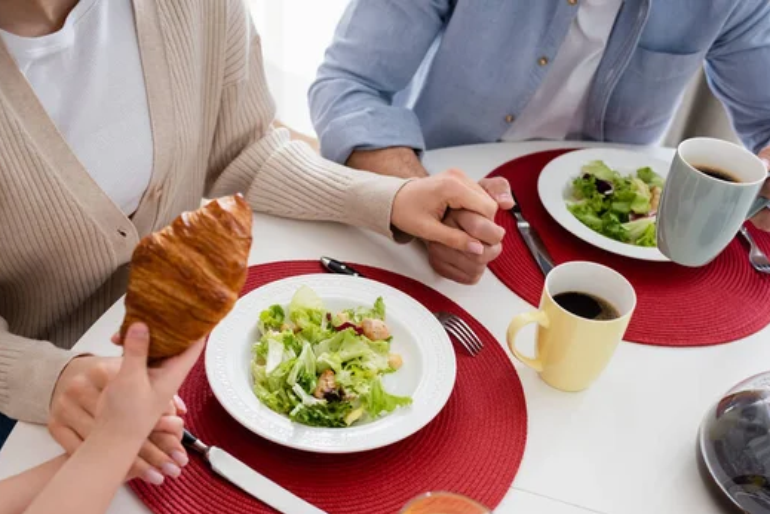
Before I do anything, I need to know how wide the croissant flaky crust at 189,275 is. I need it in inches. Tell me briefly. It's about 3.5 inches across.
What's the actual width across the yellow mug at 573,332, in inches? Tell me briefly. It's about 3.2 inches across.
Figure out the length of the yellow mug at 573,332. I need it in inches. Tell me briefly. close to 4.8 inches
What is the longest dimension of the croissant flaky crust at 189,275, in inches? Tell me briefly. 5.7 inches or so.
